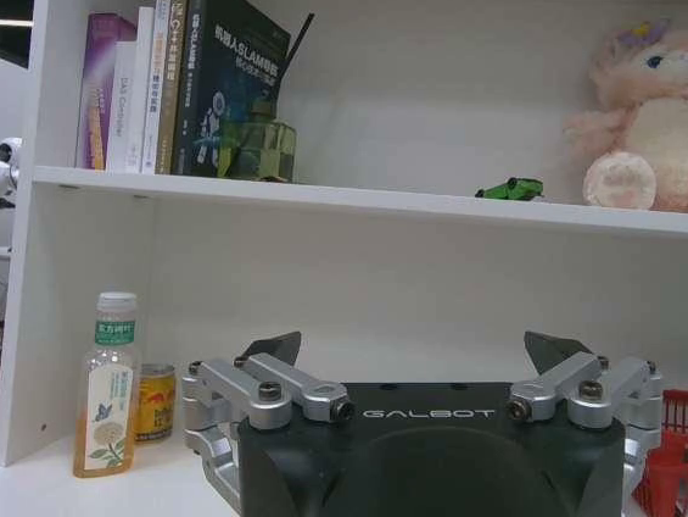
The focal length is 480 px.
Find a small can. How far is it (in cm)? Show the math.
Position in the image: (155, 400)
Opposite edges: (152, 439), (159, 364)
Size in pixels = √((159 − 152)² + (439 − 364)²) = 75 px
Physical size ≈ 9.6 cm
Distance from the camera = focal length × physical size ÷ size in pixels = 480 × 9.6 ÷ 75 = 61.4 cm
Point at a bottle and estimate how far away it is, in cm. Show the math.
Position in the image: (106, 383)
Opposite edges: (102, 476), (116, 291)
Size in pixels = √((116 − 102)² + (476 − 291)²) = 186 px
Physical size ≈ 20.9 cm
Distance from the camera = focal length × physical size ÷ size in pixels = 480 × 20.9 ÷ 186 = 53.9 cm
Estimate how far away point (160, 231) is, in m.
0.775
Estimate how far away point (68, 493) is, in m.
0.504
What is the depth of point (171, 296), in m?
0.772
